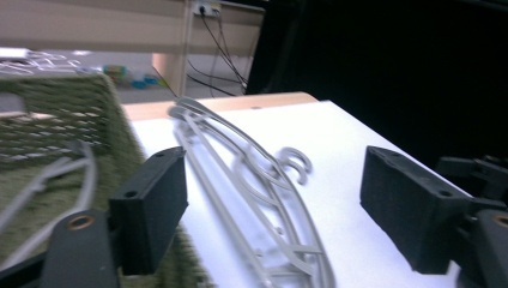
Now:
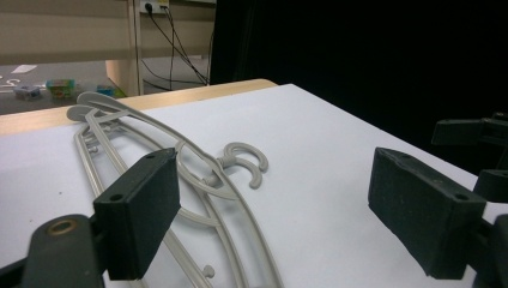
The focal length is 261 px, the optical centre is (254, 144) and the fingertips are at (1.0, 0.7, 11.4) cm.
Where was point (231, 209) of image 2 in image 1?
[287, 196]
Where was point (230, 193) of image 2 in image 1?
[287, 185]
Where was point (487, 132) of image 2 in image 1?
[477, 169]
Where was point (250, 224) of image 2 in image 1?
[301, 208]
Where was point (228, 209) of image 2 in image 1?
[285, 195]
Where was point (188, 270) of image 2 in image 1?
[267, 227]
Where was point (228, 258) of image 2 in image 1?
[286, 227]
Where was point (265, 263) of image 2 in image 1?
[312, 233]
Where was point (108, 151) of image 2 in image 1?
[206, 144]
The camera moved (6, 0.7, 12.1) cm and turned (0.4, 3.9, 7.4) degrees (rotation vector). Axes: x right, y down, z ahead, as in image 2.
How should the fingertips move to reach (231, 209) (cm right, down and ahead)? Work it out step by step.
Match in image 1: (287, 196)
Lens distortion: small
Corrected for the turn = (287, 196) rotated by (-0.4, -3.9, -7.4) degrees = (276, 194)
Shift in x = 276 − 231 = 45 px
Pixels from centre = 276 − 254 = 22 px
Depth = (focal length × move right − pixels from centre × move ahead) / shift = (261 × 6 − 22 × 12.1) / 45 = (1566 − 266.2) / 45 = 1299.8 / 45 = 28.9 cm
Right of the camera = (x − centre x) × depth / focal length = (231 − 254) × 28.9 / 261 = -2.5 cm
Down from the camera = (y − centre y) × depth / focal length = (209 − 144) × 28.9 / 261 = 7.2 cm
Offset = (right, down, depth) − fingertips = (-2.5, 7.2, 28.9) − (1.0, 0.7, 11.4) = (-3.5, 6.5, 17.5) cm
Between the fingers? no
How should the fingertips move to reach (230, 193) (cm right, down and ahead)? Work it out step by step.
Match in image 1: (287, 185)
Lens distortion: small
Corrected for the turn = (287, 185) rotated by (-0.4, -3.9, -7.4) degrees = (274, 183)
Shift in x = 274 − 230 = 44 px
Pixels from centre = 274 − 254 = 20 px
Depth = (focal length × move right − pixels from centre × move ahead) / shift = (261 × 6 − 20 × 12.1) / 44 = (1566 − 242) / 44 = 1324 / 44 = 30.1 cm
Right of the camera = (x − centre x) × depth / focal length = (230 − 254) × 30.1 / 261 = -2.8 cm
Down from the camera = (y − centre y) × depth / focal length = (193 − 144) × 30.1 / 261 = 5.7 cm
Offset = (right, down, depth) − fingertips = (-2.8, 5.7, 30.1) − (1.0, 0.7, 11.4) = (-3.8, 5.0, 18.7) cm
Between the fingers? no
